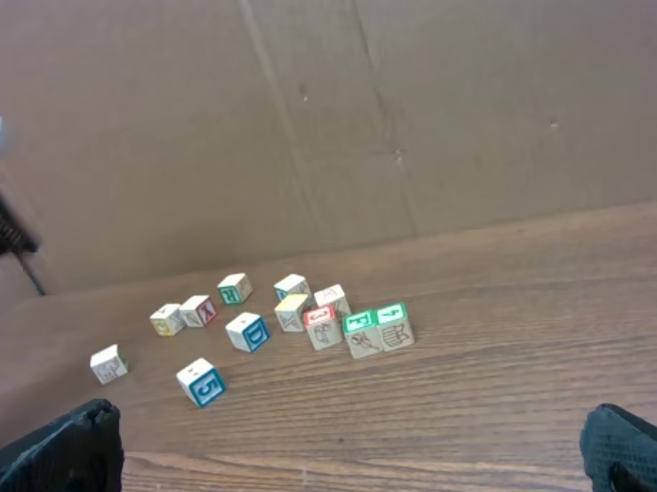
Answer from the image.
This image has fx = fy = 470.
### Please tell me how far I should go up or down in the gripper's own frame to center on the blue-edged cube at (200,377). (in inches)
down: 8.5 in

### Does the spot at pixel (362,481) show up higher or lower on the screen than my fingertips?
lower

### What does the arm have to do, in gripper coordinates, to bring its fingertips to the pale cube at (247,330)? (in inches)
left: 5.0 in; down: 8.3 in; forward: 13.9 in

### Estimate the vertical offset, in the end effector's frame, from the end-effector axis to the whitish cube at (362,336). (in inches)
down: 7.0 in

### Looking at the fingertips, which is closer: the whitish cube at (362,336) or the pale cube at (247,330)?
the whitish cube

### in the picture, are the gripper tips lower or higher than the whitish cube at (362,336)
lower

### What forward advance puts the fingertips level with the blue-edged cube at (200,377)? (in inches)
11.0 in

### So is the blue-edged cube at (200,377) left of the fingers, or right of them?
left

